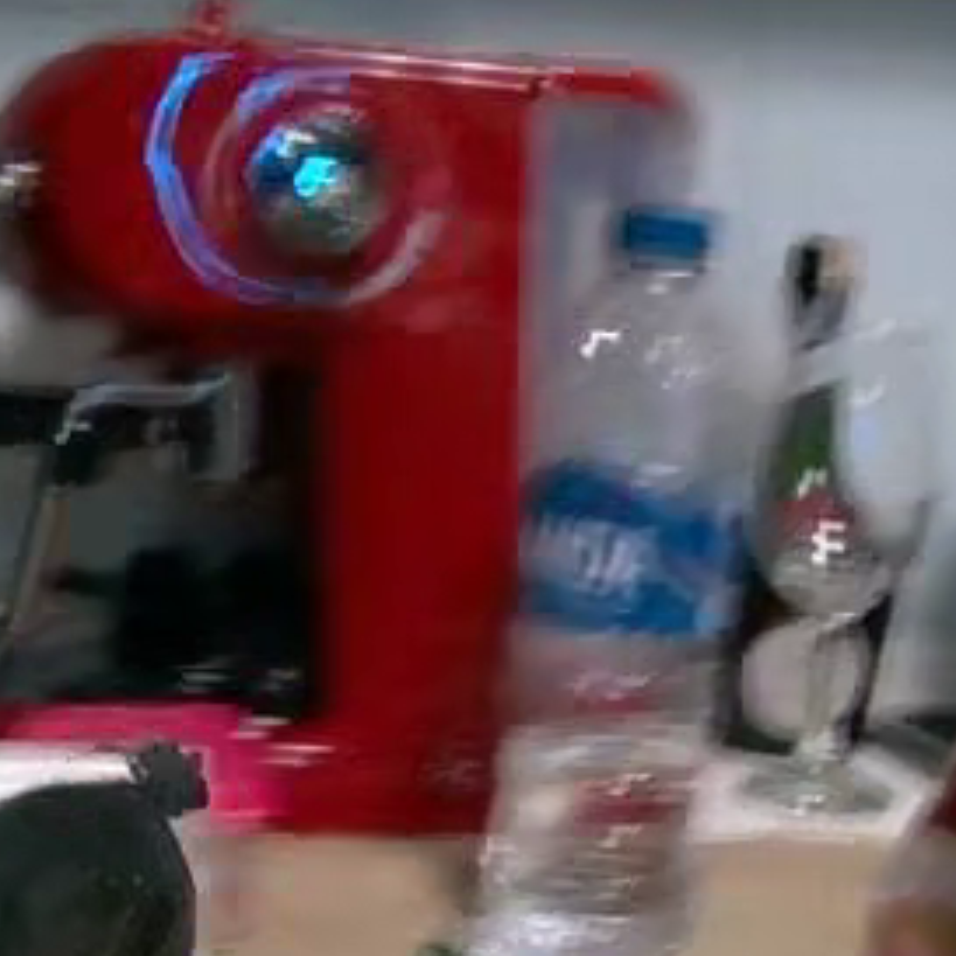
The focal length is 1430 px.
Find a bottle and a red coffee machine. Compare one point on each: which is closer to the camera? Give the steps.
Bottle: at (632, 485), depth ≈ 38.2 cm
Red coffee machine: at (313, 257), depth ≈ 47.9 cm
Compare the depths: 38.2 < 47.9
Closer to the camera: bottle
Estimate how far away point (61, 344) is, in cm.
55.4
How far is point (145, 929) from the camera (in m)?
0.09
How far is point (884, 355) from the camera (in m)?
0.66
